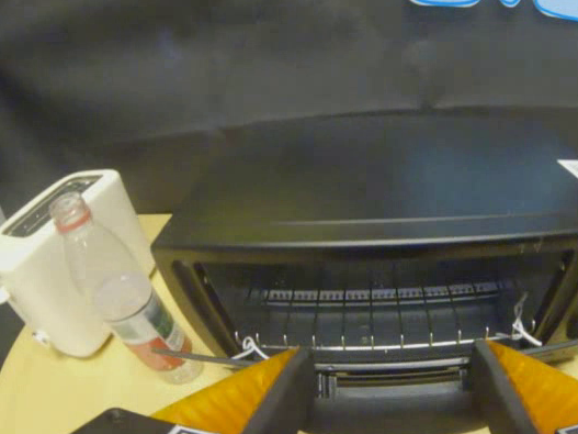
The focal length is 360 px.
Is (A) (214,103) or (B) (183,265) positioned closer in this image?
(B) (183,265)

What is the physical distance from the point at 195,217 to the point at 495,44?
47.6 centimetres

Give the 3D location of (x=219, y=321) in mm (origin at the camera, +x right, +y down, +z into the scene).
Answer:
(-58, 91, 263)

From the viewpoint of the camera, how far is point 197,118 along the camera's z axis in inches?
21.29

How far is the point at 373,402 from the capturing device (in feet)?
0.46

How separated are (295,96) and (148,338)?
0.41m

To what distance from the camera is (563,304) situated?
7.75 inches

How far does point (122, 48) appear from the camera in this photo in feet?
1.60

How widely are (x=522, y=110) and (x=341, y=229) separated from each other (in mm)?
446

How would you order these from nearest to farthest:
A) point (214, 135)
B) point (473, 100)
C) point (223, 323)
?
1. point (223, 323)
2. point (473, 100)
3. point (214, 135)

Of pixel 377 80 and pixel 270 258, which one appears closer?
pixel 270 258

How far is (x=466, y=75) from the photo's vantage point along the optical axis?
0.42 metres

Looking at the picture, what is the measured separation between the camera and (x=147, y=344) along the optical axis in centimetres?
28.5

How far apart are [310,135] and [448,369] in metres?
0.29

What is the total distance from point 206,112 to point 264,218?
38.0 cm

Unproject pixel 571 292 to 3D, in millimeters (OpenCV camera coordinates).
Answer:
(198, 68, 187)

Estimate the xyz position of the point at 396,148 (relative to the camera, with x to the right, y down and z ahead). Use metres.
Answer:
(0.095, -0.069, 0.297)

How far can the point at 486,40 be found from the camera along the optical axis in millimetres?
386

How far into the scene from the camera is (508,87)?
41.8 centimetres

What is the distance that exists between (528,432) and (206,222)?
0.703ft

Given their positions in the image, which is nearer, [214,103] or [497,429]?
[497,429]

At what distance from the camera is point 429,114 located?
47.3 centimetres

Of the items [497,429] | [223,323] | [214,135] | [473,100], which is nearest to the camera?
[497,429]
